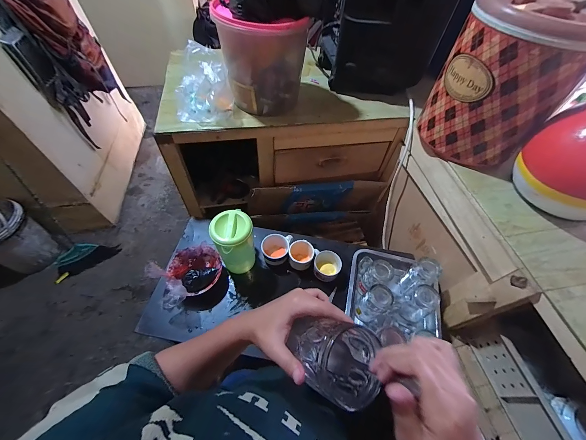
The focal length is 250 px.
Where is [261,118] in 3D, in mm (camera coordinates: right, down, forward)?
(-98, -318, 790)

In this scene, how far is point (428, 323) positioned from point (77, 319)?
6.218 ft

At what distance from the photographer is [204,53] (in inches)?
31.09

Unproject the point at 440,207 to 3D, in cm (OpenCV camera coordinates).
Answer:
(43.2, -3.7, 73.6)

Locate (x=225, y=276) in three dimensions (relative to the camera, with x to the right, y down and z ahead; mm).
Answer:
(-209, 176, 782)

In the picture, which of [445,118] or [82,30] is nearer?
[445,118]

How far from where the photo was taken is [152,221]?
1.860m

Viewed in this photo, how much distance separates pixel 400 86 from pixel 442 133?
0.345m

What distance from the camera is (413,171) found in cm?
83.3

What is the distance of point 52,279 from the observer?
5.231ft

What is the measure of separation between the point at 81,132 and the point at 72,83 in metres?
0.265

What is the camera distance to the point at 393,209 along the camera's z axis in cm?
99.3

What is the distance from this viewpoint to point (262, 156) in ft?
2.766

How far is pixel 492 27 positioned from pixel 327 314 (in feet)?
2.105

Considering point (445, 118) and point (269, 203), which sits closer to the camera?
point (445, 118)

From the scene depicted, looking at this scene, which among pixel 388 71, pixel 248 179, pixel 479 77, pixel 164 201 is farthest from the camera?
pixel 164 201

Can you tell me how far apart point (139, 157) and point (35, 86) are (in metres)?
0.934

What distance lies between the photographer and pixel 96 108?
5.195ft

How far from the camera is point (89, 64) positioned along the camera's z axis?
1412 millimetres

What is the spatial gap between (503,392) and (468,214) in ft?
1.572

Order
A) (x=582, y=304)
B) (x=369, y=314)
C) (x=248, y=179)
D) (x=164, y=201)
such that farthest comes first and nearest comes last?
(x=164, y=201), (x=248, y=179), (x=369, y=314), (x=582, y=304)

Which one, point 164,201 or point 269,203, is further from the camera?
point 164,201

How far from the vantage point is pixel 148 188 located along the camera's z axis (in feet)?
6.807
